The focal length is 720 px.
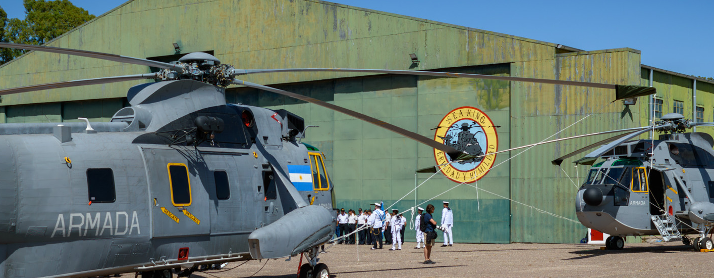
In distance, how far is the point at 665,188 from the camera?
2064 centimetres

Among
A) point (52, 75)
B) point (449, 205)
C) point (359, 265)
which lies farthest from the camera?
point (52, 75)

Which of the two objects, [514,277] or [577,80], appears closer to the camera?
[514,277]

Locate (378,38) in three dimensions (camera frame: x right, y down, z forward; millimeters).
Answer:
(950, -4367, 31420)

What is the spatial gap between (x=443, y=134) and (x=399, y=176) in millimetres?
2806

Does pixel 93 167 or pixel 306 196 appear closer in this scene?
pixel 93 167

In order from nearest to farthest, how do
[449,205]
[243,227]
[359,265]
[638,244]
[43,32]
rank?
1. [243,227]
2. [359,265]
3. [638,244]
4. [449,205]
5. [43,32]

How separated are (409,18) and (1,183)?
889 inches

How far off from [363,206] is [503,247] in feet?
27.0

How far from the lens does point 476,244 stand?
29.4 meters

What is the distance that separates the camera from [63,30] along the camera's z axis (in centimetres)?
6078

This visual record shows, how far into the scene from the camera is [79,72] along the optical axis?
3876 cm

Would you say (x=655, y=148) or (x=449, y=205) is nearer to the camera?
(x=655, y=148)

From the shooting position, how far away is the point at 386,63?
31.3m

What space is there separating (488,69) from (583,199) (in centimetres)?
1072

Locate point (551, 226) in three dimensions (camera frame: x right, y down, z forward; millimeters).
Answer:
(7653, 3439, 28136)

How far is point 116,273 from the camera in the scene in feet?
38.1

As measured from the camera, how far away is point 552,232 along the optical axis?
28.1m

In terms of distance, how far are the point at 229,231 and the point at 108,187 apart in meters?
2.49

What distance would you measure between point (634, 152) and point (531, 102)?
783 cm

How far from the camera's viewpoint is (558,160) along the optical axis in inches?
818

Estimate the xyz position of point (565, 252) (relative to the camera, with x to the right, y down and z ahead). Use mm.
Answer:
(6456, 3524, 22163)

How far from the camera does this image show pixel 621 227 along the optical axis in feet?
65.8
